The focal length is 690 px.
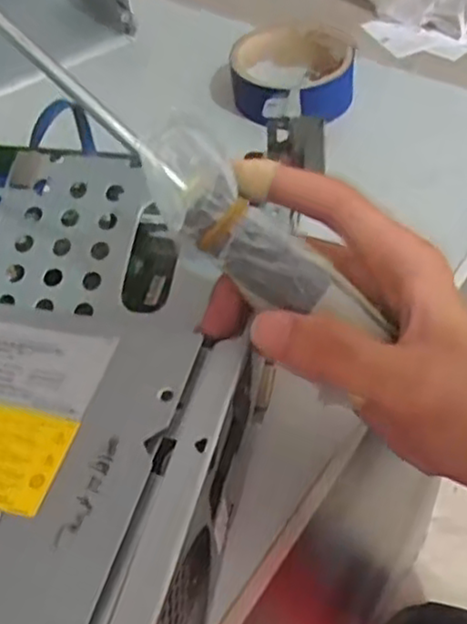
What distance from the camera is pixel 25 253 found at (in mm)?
350

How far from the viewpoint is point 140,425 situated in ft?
0.799

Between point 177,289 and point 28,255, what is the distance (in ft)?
0.267

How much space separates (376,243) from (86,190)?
16.3 cm

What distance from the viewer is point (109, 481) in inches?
9.17

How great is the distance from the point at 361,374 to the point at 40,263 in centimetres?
18.3

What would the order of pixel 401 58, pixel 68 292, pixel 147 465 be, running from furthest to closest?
1. pixel 401 58
2. pixel 68 292
3. pixel 147 465

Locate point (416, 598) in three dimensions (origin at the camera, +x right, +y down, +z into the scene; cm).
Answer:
(25.6, 39.7, 97.3)

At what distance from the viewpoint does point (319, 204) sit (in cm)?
26.1

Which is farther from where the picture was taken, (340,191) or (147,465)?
(340,191)

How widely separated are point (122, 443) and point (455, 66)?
2066 mm

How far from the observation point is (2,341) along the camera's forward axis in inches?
11.03

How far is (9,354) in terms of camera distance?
275 millimetres

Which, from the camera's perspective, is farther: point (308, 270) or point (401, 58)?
point (401, 58)

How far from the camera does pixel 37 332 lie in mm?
280

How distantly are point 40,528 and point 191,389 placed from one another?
67 millimetres

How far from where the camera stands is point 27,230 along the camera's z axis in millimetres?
352

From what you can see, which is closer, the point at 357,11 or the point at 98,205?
the point at 98,205

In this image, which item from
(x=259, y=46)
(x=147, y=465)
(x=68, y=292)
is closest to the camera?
(x=147, y=465)

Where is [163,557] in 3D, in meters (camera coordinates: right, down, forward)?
(-0.022, 0.076, 0.223)

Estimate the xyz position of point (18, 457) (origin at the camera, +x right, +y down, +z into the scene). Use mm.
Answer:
(-72, 49, 244)

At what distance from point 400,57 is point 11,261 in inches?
75.23

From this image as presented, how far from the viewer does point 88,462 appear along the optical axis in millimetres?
238
